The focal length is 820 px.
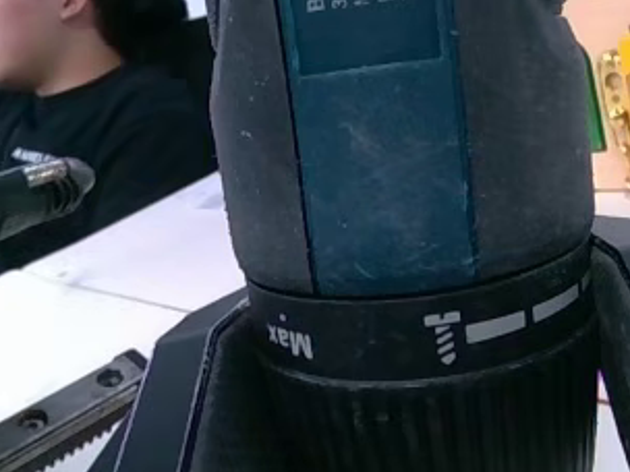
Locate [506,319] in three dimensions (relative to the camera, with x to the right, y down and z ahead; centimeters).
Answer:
(1.7, 0.8, 7.3)

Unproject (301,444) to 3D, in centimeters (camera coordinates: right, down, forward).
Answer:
(-0.1, 2.1, 8.3)

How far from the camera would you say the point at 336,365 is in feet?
0.250

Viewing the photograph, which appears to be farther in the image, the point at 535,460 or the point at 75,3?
the point at 75,3

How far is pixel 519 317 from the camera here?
0.073 metres

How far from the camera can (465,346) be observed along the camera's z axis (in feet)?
0.239

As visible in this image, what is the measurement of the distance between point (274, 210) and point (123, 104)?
2.841 feet

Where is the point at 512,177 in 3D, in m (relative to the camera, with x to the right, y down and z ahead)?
(0.017, -0.005, 0.070)

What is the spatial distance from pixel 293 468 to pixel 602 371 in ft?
0.116

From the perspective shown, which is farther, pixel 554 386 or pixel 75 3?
pixel 75 3

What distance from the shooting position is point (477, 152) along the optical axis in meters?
0.069

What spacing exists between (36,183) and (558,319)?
0.106 m

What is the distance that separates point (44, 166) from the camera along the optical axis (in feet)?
0.506

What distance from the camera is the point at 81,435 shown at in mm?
166

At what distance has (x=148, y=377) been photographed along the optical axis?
0.249 ft

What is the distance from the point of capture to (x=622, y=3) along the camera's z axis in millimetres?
366

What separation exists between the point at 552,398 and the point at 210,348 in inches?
1.31

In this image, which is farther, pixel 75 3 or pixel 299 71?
pixel 75 3

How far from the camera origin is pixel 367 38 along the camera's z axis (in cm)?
6.8

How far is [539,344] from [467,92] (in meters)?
0.025

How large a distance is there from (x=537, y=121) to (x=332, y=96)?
1.8 centimetres
